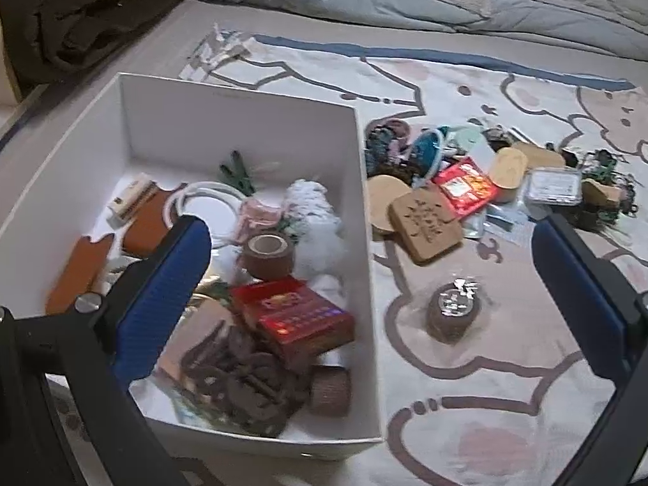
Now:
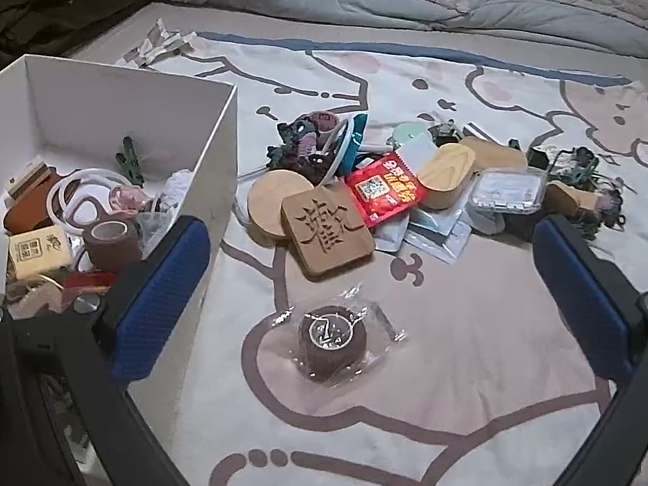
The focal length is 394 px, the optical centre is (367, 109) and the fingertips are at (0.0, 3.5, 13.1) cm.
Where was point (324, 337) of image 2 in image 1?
[451, 309]
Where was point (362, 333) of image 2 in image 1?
[476, 303]
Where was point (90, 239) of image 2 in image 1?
[253, 254]
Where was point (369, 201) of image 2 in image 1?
[455, 198]
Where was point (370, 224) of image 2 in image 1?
[459, 217]
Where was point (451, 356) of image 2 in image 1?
[532, 315]
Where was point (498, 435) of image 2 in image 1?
[573, 366]
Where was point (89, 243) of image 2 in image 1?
[253, 258]
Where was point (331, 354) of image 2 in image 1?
[457, 320]
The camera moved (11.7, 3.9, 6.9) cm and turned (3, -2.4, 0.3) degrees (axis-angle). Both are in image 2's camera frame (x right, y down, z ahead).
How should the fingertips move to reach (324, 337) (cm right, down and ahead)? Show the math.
In image 1: (451, 309)
Lens distortion: too large to triangulate
Depth ≈ 22.9 cm
Right of the camera ≈ -2.9 cm
Down from the camera ≈ 15.2 cm
Offset = (right, down, depth) - fingertips = (-2.9, 15.2, 22.9) - (0.0, 3.5, 13.1) = (-2.9, 11.7, 9.8) cm
Would the fingertips close on that exact spot? no
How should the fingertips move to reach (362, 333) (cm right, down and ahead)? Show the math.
In image 1: (476, 303)
Lens distortion: too large to triangulate
Depth ≈ 23.4 cm
Right of the camera ≈ -0.4 cm
Down from the camera ≈ 15.1 cm
Offset = (right, down, depth) - fingertips = (-0.4, 15.1, 23.4) - (0.0, 3.5, 13.1) = (-0.4, 11.6, 10.3) cm
Would the fingertips close on that exact spot? no
